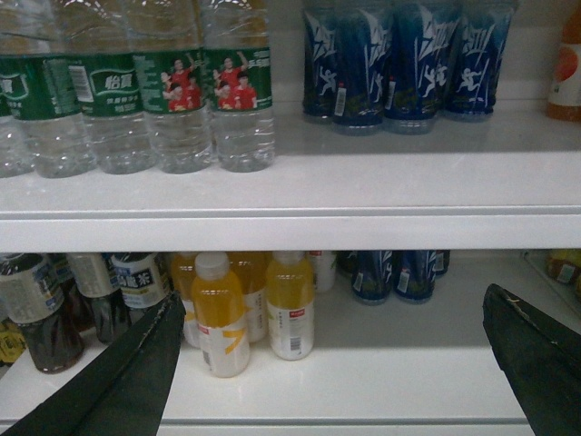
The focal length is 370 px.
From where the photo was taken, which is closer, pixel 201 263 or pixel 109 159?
pixel 109 159

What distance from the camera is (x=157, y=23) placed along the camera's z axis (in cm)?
30.9

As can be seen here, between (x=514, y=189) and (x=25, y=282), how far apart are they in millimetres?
558

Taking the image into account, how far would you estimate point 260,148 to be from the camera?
37.1cm

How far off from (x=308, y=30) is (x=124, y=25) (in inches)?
10.02

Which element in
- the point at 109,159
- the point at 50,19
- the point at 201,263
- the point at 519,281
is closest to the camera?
the point at 50,19

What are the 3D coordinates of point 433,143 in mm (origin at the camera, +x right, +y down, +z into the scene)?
(169, -104, 452)

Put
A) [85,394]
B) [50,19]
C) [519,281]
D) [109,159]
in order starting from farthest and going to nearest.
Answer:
[519,281]
[109,159]
[50,19]
[85,394]

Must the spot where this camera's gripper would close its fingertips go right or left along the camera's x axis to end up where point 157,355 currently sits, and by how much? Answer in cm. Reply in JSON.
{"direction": "left", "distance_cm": 4.1}

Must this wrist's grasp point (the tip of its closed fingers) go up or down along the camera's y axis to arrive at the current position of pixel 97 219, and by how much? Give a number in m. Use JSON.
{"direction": "up", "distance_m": 0.029}

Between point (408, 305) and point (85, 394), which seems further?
point (408, 305)

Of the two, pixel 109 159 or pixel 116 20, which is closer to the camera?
pixel 116 20

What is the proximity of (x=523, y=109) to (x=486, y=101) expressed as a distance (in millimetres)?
121

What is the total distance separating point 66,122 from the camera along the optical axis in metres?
0.356

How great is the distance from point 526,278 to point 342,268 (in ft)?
1.159

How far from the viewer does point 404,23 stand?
1.402 feet

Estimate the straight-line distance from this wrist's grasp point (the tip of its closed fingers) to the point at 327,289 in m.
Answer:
0.567

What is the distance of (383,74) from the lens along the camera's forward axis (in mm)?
470

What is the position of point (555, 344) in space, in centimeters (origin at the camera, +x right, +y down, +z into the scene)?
(5.4, 2.5, 7.6)

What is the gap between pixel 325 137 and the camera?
48.5 cm

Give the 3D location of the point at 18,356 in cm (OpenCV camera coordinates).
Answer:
(-45.3, 21.0, 58.6)

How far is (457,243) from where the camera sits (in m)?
0.305

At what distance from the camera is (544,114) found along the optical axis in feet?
1.873

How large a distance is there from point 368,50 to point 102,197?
0.339 metres

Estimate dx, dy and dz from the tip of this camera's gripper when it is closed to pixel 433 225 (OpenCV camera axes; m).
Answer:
(0.104, -0.024, 0.202)

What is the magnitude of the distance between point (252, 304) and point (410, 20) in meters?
0.416

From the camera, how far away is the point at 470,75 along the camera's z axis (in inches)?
19.92
